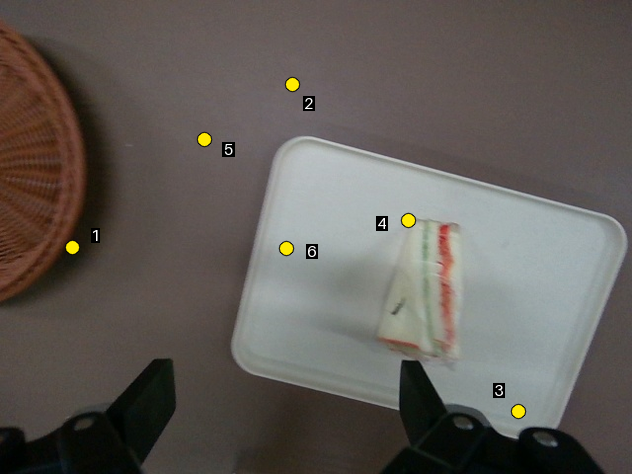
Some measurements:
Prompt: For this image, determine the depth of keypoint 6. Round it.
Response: around 41 cm

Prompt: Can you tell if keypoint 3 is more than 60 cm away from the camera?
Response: no

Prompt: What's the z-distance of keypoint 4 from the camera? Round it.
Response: around 41 cm

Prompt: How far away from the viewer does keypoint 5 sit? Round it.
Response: around 40 cm

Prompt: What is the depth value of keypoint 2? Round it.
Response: around 39 cm

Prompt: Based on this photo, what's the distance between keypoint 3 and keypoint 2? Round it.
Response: around 44 cm

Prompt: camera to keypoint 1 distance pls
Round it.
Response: around 42 cm

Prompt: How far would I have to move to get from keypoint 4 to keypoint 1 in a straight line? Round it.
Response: around 37 cm

